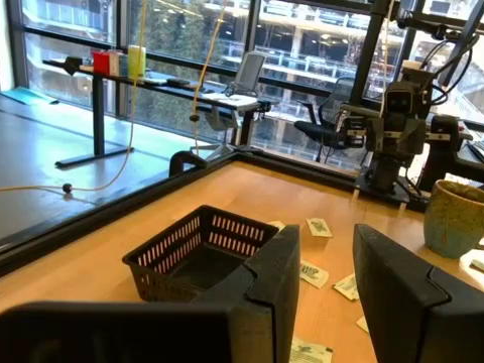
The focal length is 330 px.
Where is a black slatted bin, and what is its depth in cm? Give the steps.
Location: (185, 260)
Edges: (138, 291), (248, 219)
Span in pixels = √((248 - 138)² + (291 - 219)²) = 131 px
Real span ≈ 15.9 cm
Distance from the camera = focal length × real span / span in pixels = 330 × 15.9 / 131 = 40.1 cm
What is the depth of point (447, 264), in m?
0.530
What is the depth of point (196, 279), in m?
0.377
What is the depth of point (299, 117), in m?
3.415
